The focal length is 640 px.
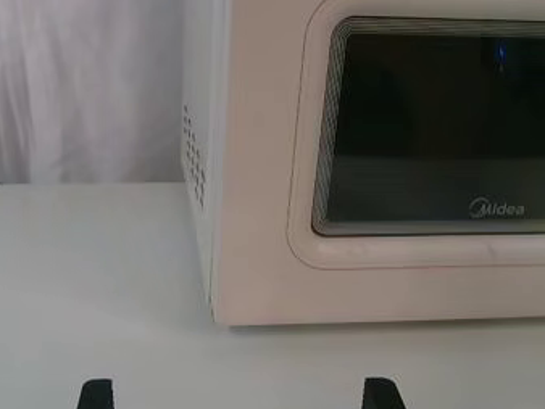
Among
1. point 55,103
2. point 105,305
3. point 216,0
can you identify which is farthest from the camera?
point 55,103

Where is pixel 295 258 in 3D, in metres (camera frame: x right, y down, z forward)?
(0.013, 0.031, 0.376)

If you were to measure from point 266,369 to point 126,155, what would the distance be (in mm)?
380

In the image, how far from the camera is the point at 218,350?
38.4cm

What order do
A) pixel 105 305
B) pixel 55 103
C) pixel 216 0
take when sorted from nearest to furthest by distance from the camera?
pixel 216 0
pixel 105 305
pixel 55 103

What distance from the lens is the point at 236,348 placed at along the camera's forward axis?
0.387 m

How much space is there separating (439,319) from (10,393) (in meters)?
0.261

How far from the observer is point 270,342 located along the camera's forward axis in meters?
0.395

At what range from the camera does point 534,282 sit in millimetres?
424

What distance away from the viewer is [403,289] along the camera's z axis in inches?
15.89

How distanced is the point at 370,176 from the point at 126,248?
216 mm

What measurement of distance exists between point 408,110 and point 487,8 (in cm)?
6.4

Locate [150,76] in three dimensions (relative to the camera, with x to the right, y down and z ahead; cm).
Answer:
(-12.8, -13.4, 65.6)

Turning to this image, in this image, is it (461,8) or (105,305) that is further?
(105,305)

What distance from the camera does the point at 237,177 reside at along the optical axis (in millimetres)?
345

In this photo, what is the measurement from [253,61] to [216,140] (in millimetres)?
53

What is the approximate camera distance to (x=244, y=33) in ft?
1.022

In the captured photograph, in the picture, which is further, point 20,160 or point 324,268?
point 20,160

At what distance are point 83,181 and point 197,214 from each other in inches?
10.68

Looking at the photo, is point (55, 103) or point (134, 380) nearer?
point (134, 380)

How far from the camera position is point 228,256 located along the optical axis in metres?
0.365

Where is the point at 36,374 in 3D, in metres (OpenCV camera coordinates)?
(-0.132, 0.095, 0.348)

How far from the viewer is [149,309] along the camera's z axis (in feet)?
1.367
